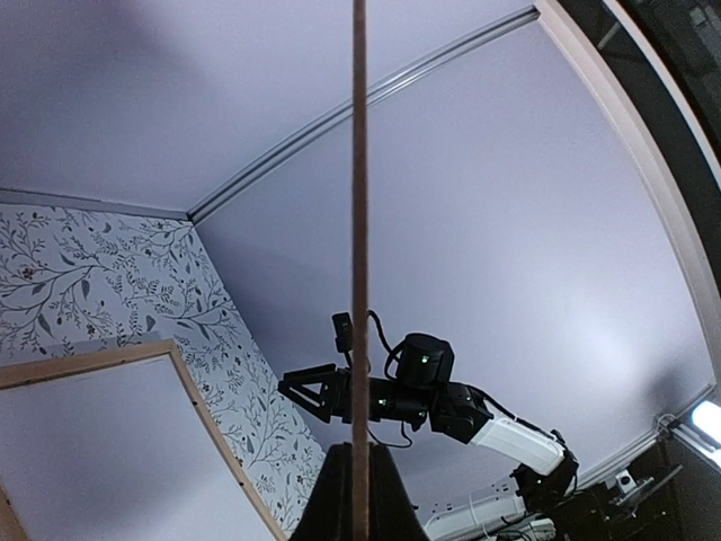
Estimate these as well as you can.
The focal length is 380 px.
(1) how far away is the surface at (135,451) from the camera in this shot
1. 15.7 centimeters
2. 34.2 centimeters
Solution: 2.
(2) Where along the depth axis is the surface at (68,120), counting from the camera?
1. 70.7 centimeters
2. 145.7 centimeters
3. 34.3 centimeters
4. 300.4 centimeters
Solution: 3.
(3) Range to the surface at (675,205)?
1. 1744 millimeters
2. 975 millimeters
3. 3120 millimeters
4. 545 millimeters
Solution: 1.
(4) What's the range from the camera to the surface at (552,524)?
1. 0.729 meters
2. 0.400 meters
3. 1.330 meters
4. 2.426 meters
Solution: 1.
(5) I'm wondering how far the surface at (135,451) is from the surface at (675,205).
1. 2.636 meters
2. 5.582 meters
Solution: 1.
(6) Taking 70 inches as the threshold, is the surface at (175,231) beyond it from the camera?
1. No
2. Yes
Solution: 1.
